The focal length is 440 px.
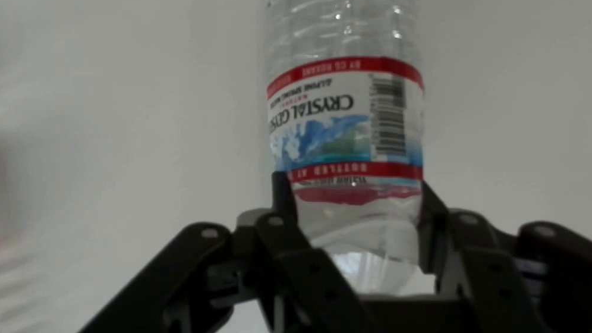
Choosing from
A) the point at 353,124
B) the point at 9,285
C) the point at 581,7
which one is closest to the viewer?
the point at 353,124

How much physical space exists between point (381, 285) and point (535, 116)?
0.137 metres

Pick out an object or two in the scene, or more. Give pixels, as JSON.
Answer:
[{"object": "clear plastic water bottle", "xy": [345, 118]}]

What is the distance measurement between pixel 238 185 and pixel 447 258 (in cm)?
11.1

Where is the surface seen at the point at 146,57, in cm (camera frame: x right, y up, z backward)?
(-7.3, 5.3, -20.6)

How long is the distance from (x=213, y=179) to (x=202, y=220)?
2.0 centimetres

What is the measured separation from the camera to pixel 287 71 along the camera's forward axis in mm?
173

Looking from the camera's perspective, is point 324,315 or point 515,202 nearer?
point 324,315

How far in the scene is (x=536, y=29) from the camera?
0.246 metres

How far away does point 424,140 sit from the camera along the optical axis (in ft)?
0.740

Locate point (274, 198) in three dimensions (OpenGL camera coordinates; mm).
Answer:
(-7, -11, -145)

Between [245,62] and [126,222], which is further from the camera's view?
[245,62]

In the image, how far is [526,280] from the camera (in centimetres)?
12.0

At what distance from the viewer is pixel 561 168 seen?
0.234m

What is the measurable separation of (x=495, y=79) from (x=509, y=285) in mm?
169

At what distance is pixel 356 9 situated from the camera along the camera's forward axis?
0.552 ft

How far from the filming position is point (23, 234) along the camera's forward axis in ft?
0.611

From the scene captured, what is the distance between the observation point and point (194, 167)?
203 millimetres
